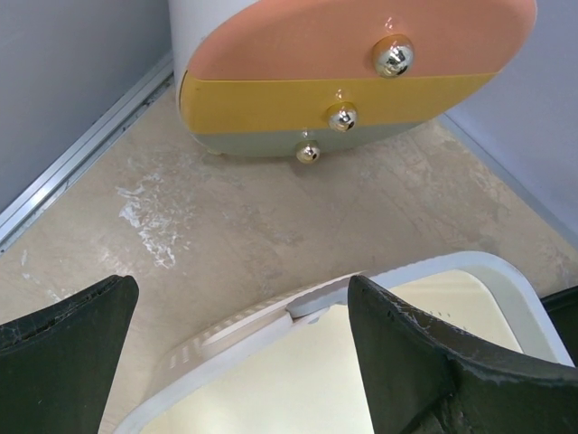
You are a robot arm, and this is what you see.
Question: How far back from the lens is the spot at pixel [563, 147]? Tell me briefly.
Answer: 447 millimeters or so.

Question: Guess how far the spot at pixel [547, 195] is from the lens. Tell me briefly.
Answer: It's about 508 millimeters away.

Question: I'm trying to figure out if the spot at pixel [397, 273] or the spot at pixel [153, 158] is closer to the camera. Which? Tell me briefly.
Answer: That would be the spot at pixel [397, 273].

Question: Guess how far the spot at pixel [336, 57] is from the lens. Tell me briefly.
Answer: Looks like 228 millimeters.

